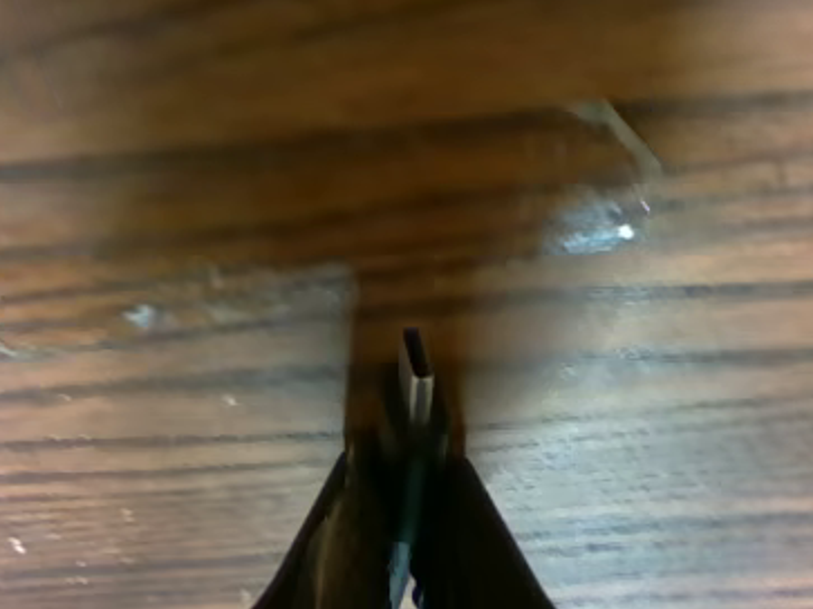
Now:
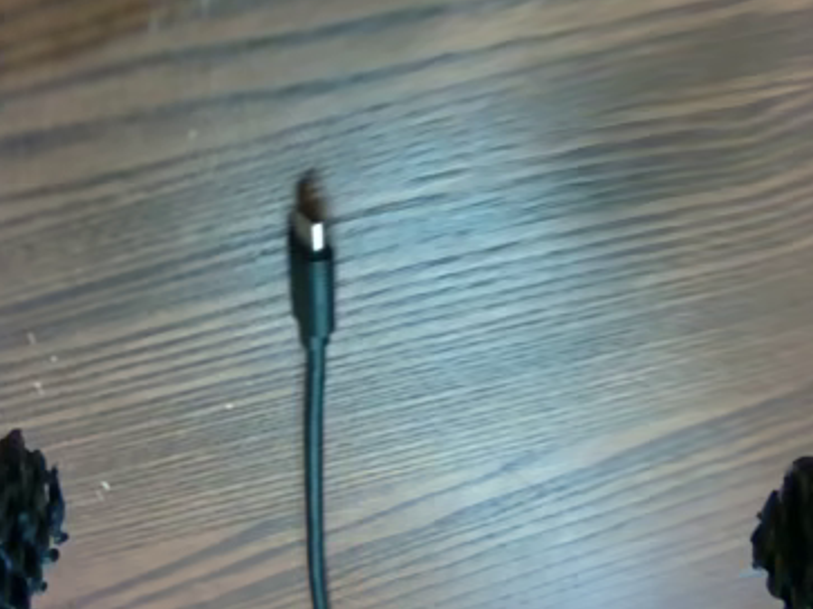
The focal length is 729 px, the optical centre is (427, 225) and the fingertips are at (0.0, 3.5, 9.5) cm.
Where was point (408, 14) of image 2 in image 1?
out of view
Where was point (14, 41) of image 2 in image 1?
[349, 249]
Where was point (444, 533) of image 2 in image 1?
out of view
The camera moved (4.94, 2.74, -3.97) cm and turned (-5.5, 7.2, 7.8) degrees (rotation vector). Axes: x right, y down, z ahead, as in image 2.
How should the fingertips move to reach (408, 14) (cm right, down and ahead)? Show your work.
In image 1: out of view, so can't triangulate
Depth by eye: about 12.6 cm
Right of the camera = (x - centre x) * depth / focal length = (408 - 427) * 12.6 / 729 = -0.3 cm
Down from the camera = (y - centre y) * depth / focal length = (14 - 225) * 12.6 / 729 = -3.6 cm
From the fingertips = (right, down, depth) - fingertips = (-0.3, -3.6, 12.6) - (0.0, 3.5, 9.5) = (-0.3, -7.1, 3.1) cm
Between the fingers? no
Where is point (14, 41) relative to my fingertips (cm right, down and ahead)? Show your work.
In image 1: (349, 249)
Lens distortion: small
With the camera's turn undone = (349, 249) rotated by (5.5, -7.2, -7.8) degrees = (254, 196)
Disparity in x = 254 - 14 = 240 px
Pixels from centre = 254 - 427 = -173 px
Depth = (focal length * move right - pixels from centre * move ahead) / disparity = (729 * 4.94 - (-173) * (-3.97)) / 240 = (3601.26 - 686.81) / 240 = 2914.45 / 240 = 12.1 cm
Right of the camera = (x - centre x) * depth / focal length = (14 - 427) * 12.1 / 729 = -6.9 cm
Down from the camera = (y - centre y) * depth / focal length = (41 - 225) * 12.1 / 729 = -3.1 cm
From the fingertips = (right, down, depth) - fingertips = (-6.9, -3.1, 12.1) - (0.0, 3.5, 9.5) = (-6.9, -6.6, 2.6) cm
Between the fingers? no
